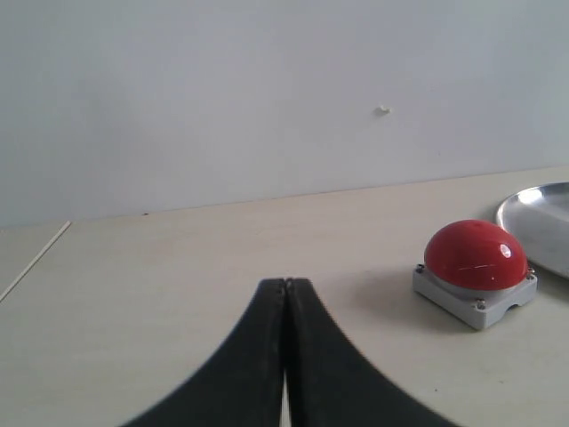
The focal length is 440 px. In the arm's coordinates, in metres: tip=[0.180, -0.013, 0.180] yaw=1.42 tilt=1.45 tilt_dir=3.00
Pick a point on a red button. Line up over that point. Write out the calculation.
Red button: at (476, 255)
Going straight down, the gripper lands: below the image
Error right in the image ~ 0.156 m
Error up in the image ~ 0.238 m
Image right, in the arm's axes = (cos(yaw), sin(yaw)) = (cos(1.42), sin(1.42)) = (0.150, 0.989)
Image up, in the arm's axes = (-sin(yaw), cos(yaw)) = (-0.989, 0.150)
Move = error right * image right + error up * image up = 0.156 * (0.150, 0.989) + 0.238 * (-0.989, 0.150) = (-0.212, 0.190) m
Goal = tip + move = (0.180, -0.013) + (-0.212, 0.190) = (-0.032, 0.177) m
Length of the move = sqrt((-0.212)**2 + 0.190**2) = 0.285 m
Lined up already (within 0.02 m)? 0.285 >= 0.02, so no
